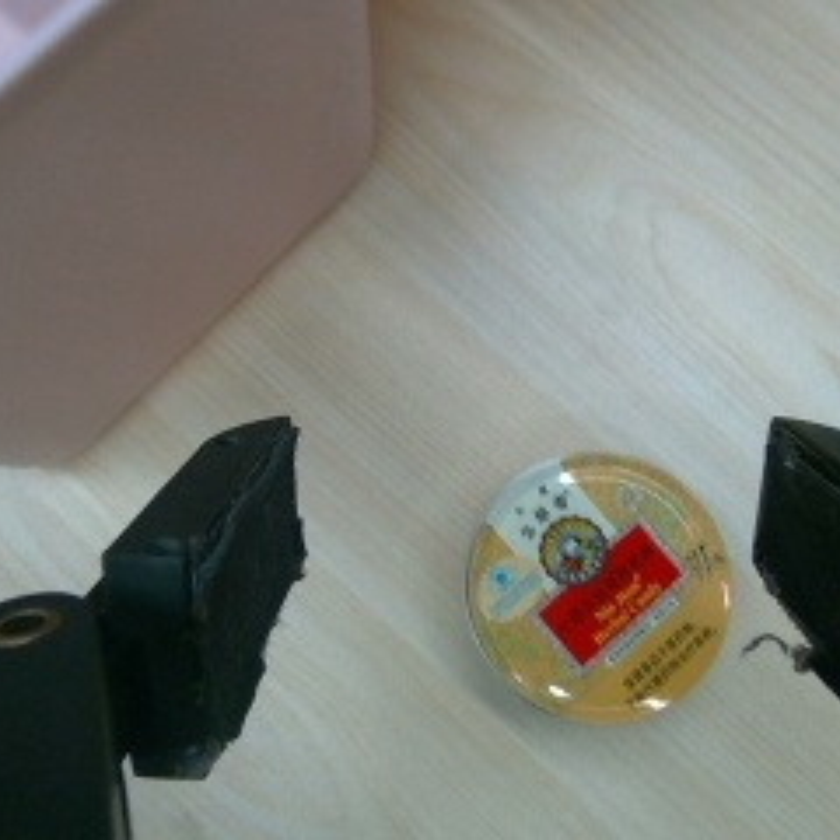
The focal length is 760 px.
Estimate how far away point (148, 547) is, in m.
0.068
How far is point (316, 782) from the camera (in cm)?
20.8
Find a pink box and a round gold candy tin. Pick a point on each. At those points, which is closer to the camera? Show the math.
Pink box: pixel (26, 173), depth ≈ 11.5 cm
Round gold candy tin: pixel (600, 568), depth ≈ 19.8 cm
Compare the depths: 11.5 < 19.8
Closer: pink box
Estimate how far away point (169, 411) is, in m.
0.221
